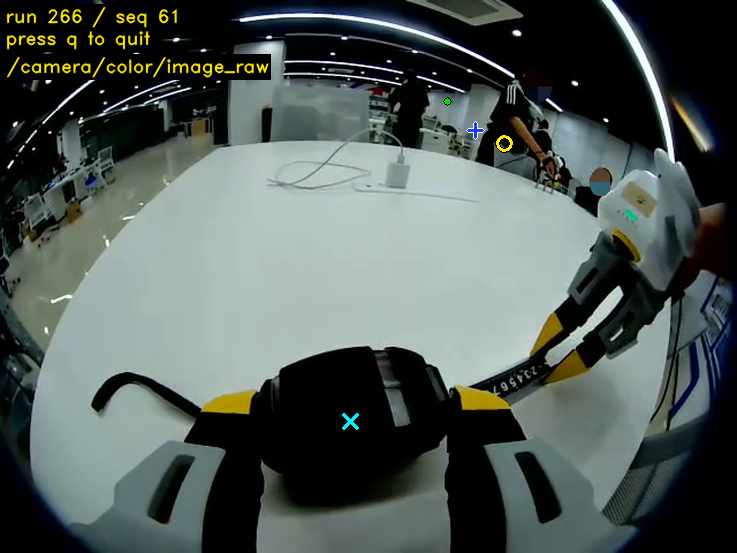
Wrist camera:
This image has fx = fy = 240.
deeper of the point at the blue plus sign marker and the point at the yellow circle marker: The point at the blue plus sign marker.
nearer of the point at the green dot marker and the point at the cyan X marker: The point at the cyan X marker.
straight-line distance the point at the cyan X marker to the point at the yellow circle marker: 1576mm.
